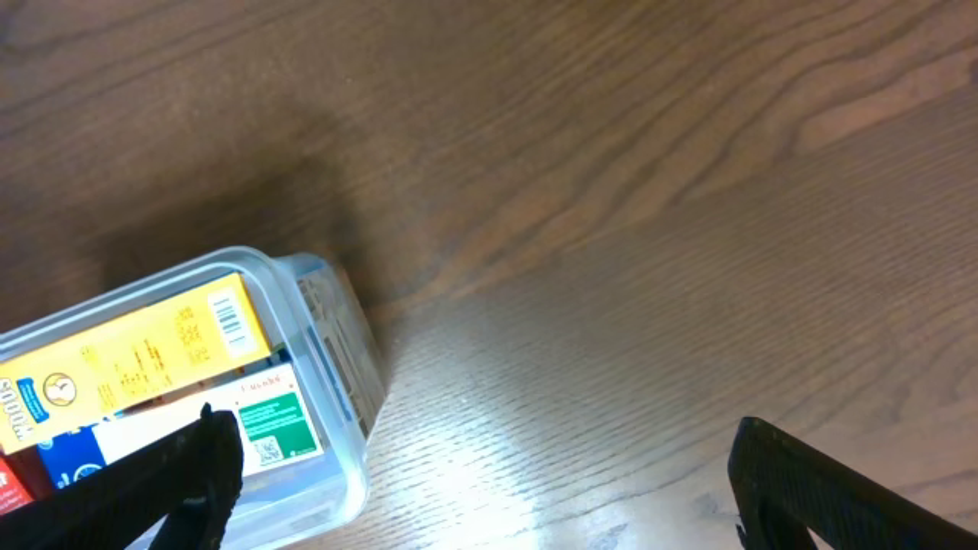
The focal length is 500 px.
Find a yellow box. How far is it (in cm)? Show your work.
Position in the image: (191, 336)
Edge pixels: (107, 323), (137, 403)
Apparent size = sqrt((137 - 107)^2 + (403 - 323)^2) = 85 px
Actual size: about 3.9 cm
Depth = focal length * actual size / apparent size = 500 * 3.9 / 85 = 22.9 cm
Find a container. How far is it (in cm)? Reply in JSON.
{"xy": [303, 497], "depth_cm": 25.8}
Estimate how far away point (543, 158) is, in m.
0.291
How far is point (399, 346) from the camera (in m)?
0.308
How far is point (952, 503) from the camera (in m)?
0.316
